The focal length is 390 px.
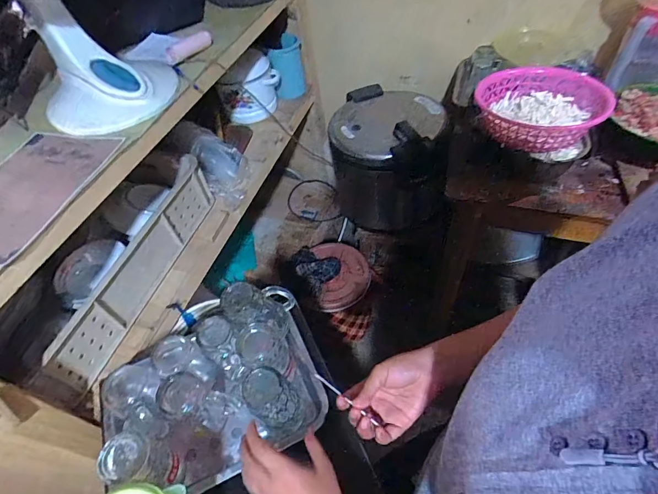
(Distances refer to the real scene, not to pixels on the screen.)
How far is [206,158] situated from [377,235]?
0.644 metres

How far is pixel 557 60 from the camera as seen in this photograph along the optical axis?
1.230m

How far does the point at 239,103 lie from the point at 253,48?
17.6 cm

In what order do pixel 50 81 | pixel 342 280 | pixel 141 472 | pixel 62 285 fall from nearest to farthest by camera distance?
pixel 141 472 → pixel 62 285 → pixel 50 81 → pixel 342 280

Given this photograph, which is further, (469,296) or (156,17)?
(469,296)

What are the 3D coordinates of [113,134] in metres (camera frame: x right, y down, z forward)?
(-0.400, -0.209, 0.718)

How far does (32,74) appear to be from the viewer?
0.910 meters

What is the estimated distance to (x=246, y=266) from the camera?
5.080 feet

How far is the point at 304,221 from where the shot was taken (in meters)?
1.704

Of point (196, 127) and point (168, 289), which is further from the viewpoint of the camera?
point (196, 127)

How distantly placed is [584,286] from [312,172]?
1.647 m

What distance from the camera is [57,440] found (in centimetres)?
64.2

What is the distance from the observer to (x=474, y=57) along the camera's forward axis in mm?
1195

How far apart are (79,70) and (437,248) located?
1.160 meters

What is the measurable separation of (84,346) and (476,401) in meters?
0.731

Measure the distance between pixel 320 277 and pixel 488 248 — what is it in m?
0.610

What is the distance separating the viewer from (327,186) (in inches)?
71.15

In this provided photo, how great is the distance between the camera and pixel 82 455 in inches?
27.61

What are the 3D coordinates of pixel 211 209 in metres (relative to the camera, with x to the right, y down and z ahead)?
(-0.312, -0.099, 1.024)

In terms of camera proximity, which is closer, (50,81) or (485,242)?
(50,81)

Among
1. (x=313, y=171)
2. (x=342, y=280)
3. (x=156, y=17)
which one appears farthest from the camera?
(x=313, y=171)

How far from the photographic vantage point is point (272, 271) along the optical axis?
1.491 m

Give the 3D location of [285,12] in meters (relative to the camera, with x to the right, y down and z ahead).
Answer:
(-0.137, -0.741, 1.222)
